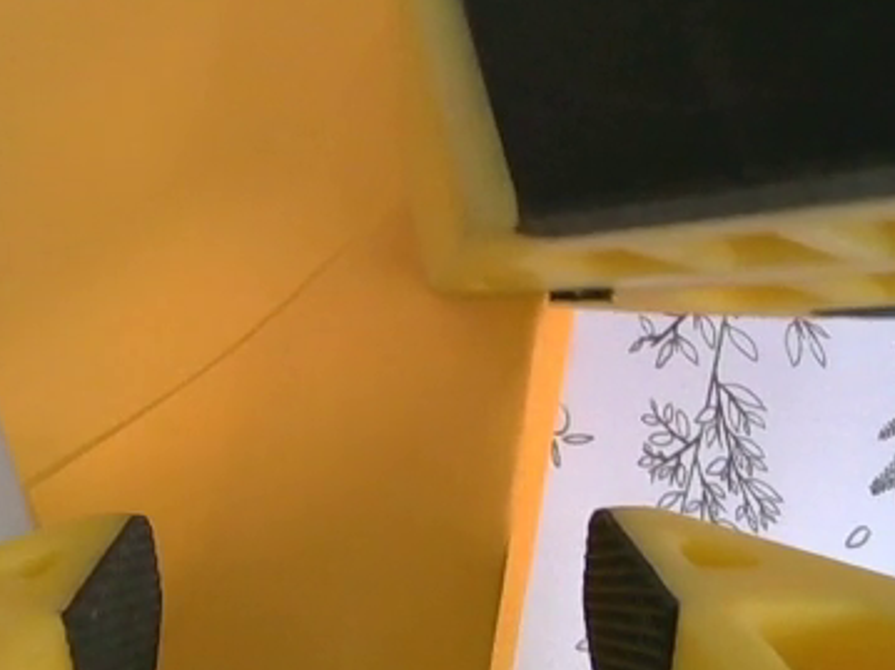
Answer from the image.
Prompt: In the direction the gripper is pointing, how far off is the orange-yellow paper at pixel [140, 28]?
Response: Approximately 6.8 centimeters.

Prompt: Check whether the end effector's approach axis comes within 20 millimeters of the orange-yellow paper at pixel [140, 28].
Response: No.

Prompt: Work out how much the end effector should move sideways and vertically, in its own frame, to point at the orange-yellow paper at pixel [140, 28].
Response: Left 3.3 centimeters; up 3.2 centimeters.

